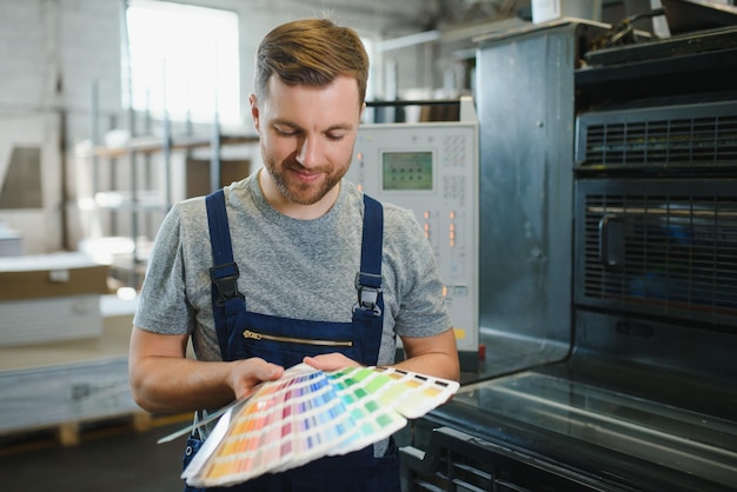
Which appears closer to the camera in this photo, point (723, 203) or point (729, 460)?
point (729, 460)

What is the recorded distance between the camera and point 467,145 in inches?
68.6

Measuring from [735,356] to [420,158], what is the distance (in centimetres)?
85

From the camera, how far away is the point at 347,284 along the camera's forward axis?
1.16m

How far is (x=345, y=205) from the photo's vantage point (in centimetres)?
121

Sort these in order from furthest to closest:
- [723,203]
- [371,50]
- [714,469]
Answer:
[371,50], [723,203], [714,469]

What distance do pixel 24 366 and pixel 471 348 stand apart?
6.94ft

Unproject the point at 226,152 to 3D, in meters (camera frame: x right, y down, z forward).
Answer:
(-1.55, -1.02, 7.68)

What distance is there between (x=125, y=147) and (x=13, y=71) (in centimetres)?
190

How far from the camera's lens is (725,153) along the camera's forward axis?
152cm

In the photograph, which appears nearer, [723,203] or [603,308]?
[723,203]

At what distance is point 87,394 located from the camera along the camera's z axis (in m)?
3.24

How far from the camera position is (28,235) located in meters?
7.08

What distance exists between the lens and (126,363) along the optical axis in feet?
10.5

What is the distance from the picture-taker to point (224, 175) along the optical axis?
5.06 meters

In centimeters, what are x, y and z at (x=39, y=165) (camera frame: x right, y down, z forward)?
(-330, -81, 704)

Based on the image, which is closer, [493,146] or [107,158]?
[493,146]

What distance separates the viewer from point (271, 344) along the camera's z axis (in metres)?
1.12

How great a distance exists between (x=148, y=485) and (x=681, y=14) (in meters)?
2.86

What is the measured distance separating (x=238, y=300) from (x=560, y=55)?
1218 millimetres

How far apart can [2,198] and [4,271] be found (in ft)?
14.8

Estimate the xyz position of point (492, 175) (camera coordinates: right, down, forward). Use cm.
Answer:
(37, -21, 210)

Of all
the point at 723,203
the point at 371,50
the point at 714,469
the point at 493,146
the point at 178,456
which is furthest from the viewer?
the point at 371,50
